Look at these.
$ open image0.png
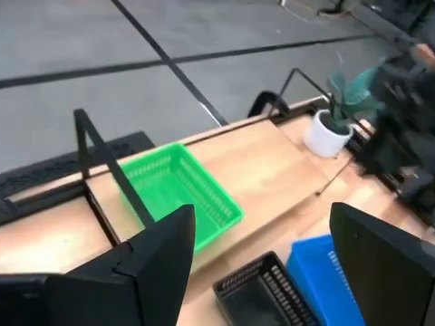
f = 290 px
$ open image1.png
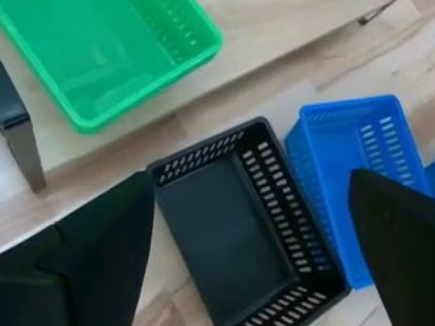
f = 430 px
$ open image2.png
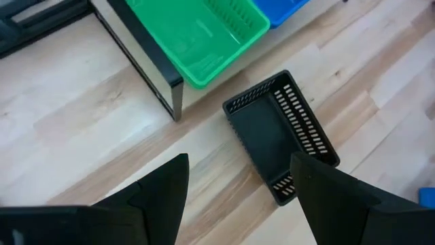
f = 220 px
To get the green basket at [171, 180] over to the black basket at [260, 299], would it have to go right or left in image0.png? Right
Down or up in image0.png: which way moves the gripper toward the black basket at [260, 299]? Down
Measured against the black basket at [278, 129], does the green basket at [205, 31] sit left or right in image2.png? Left
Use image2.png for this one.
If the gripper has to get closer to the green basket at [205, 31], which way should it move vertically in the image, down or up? Up
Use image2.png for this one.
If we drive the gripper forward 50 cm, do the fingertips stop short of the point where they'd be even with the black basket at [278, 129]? No
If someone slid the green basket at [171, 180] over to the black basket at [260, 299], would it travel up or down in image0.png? Down
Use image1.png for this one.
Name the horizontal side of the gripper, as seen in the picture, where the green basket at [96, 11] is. Left
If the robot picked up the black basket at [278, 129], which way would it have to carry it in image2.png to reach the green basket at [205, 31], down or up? Up
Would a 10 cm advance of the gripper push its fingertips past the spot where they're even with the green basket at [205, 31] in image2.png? No
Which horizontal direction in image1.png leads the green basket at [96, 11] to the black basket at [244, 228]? Right
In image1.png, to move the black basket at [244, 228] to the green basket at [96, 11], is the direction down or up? Up
